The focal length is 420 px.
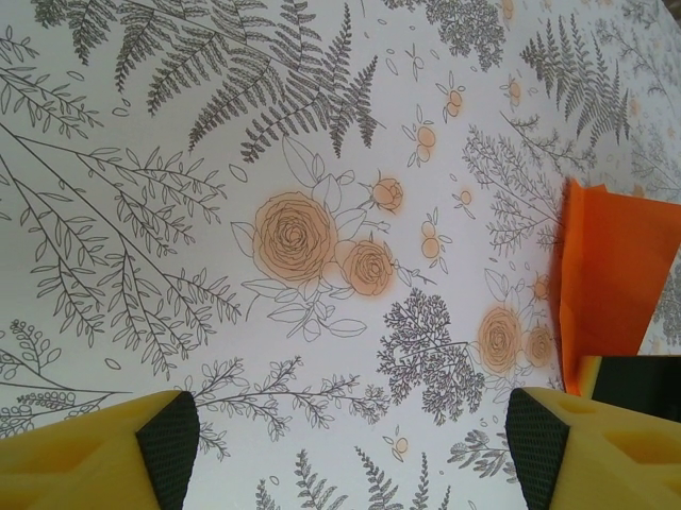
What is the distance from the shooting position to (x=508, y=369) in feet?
0.832

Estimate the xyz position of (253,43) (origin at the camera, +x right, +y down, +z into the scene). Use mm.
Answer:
(-39, -91, 177)

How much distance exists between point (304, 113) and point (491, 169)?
0.129m

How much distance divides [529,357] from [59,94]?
0.278 m

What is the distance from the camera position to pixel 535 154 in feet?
0.932

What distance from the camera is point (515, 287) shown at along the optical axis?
26.3 cm

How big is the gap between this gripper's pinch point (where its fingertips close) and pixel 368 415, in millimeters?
111

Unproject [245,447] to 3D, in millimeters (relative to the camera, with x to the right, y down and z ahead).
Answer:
(-39, 76, 164)

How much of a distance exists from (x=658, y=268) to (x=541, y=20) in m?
0.193

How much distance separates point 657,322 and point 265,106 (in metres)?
0.392

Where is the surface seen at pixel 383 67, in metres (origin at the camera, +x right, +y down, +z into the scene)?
(0.020, -0.098, 0.215)

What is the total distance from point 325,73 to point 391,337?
0.131m

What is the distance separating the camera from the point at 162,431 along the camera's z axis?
79 mm

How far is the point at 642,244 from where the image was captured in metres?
0.280

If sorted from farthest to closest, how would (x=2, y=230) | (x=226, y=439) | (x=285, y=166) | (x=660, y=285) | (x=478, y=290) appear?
(x=660, y=285) > (x=478, y=290) > (x=285, y=166) > (x=226, y=439) > (x=2, y=230)

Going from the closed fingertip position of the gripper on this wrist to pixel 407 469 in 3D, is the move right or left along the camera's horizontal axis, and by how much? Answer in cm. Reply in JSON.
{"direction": "right", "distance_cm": 3.0}

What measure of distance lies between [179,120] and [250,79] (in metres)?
0.037

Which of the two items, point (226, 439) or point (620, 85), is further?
point (620, 85)

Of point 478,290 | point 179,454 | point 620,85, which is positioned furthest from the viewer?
point 620,85

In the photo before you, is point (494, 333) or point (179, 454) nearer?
point (179, 454)

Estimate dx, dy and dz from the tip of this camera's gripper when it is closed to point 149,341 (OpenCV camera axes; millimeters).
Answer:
(-72, -3, 54)

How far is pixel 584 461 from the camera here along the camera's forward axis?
6.5 cm

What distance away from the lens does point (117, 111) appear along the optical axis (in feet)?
0.481

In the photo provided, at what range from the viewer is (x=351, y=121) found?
20.2 centimetres

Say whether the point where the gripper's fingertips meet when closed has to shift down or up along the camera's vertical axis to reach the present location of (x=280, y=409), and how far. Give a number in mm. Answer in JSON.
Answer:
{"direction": "down", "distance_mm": 30}

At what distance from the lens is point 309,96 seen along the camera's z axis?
0.622ft

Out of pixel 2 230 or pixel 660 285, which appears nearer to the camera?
pixel 2 230
